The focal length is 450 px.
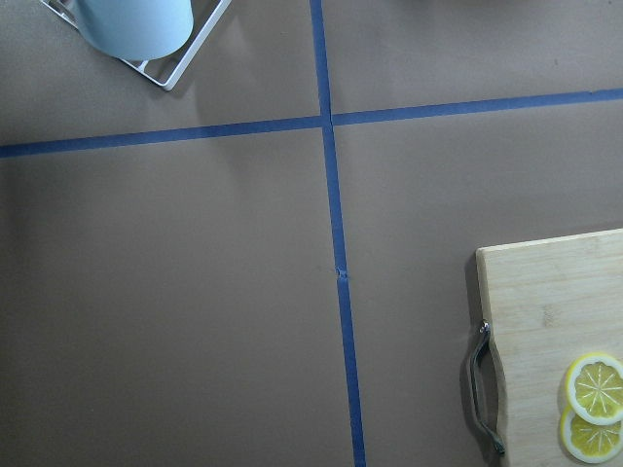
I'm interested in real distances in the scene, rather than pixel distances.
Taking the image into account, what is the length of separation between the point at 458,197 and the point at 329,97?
141mm

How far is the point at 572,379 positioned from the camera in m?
0.38

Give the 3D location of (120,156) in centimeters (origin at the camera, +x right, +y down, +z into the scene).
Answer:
(-16.3, -6.8, 38.6)

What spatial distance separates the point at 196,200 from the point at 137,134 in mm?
75

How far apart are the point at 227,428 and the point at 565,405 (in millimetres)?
286

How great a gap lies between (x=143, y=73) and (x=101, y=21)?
0.11 metres

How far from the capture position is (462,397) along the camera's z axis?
15.55 inches

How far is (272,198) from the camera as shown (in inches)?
15.34

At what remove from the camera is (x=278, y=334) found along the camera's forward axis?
391mm

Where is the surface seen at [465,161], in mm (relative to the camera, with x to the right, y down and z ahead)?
(133, -64, 393)

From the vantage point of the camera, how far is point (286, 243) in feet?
1.28

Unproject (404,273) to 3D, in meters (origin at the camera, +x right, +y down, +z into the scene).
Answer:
(0.080, 0.033, 0.393)

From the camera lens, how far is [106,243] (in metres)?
0.39

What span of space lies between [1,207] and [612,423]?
545 mm

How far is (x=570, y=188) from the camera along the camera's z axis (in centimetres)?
39.5

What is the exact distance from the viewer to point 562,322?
0.38 m

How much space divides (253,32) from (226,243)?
18.2 centimetres

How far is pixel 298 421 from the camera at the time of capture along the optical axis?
1.287ft
